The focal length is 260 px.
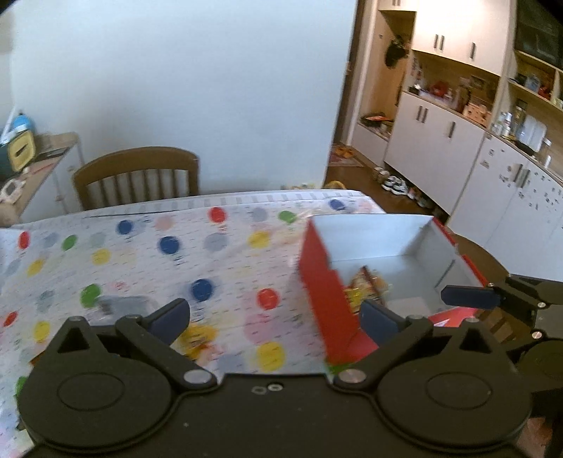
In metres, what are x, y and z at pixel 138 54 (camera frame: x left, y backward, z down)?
(0.558, -0.743, -0.748)

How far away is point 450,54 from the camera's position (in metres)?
1.359

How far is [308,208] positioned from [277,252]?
0.557 ft

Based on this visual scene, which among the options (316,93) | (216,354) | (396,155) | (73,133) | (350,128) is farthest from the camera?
(350,128)

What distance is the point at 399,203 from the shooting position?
222.2cm

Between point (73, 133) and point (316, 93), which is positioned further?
point (316, 93)

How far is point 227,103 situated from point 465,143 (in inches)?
68.56

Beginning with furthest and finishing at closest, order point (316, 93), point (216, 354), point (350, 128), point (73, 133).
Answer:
1. point (350, 128)
2. point (316, 93)
3. point (73, 133)
4. point (216, 354)

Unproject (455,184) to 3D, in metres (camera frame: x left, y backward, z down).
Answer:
(-1.419, -1.708, -0.444)

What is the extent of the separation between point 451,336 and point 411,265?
481 mm

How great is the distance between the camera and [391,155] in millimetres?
2354

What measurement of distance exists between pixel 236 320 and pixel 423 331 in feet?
1.065

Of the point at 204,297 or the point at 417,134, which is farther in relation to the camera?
the point at 417,134

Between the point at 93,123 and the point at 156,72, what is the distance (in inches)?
14.02

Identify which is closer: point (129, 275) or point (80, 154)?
point (129, 275)

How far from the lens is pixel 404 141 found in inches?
84.53

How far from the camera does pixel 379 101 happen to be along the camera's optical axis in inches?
103.60

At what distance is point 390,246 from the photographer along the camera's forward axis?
0.492 meters

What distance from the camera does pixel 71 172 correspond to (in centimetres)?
80.7

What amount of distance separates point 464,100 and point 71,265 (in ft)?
8.985

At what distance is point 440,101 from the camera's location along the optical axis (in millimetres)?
1780

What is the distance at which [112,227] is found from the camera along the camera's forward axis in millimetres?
485

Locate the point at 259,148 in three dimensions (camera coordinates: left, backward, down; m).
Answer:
(0.086, -1.235, -0.450)
